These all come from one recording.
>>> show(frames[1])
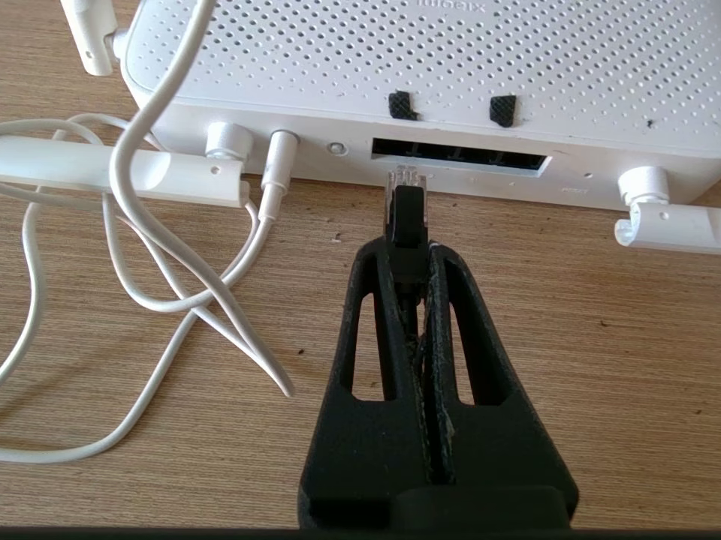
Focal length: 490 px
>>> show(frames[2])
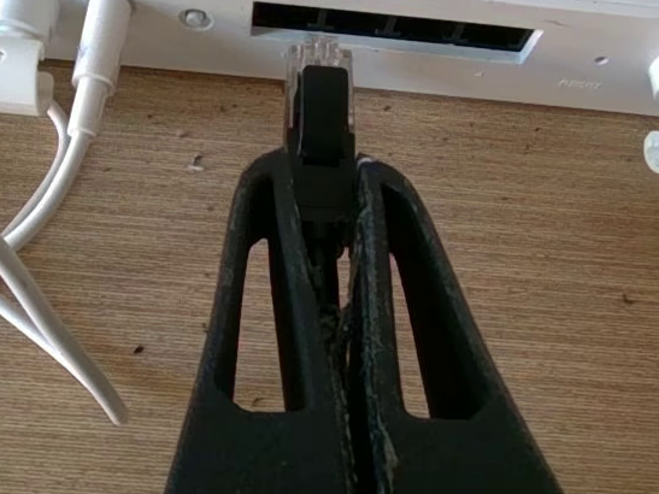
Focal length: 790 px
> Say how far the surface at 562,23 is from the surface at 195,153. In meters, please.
0.074 m
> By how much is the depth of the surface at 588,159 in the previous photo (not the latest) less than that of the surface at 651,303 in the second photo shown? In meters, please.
0.022 m
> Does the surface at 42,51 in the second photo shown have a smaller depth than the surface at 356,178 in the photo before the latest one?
yep
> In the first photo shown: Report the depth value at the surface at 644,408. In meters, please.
0.146 m
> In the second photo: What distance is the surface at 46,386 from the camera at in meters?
0.137 m
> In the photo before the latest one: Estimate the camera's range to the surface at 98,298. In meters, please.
0.150 m
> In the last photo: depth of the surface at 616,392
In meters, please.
0.158 m
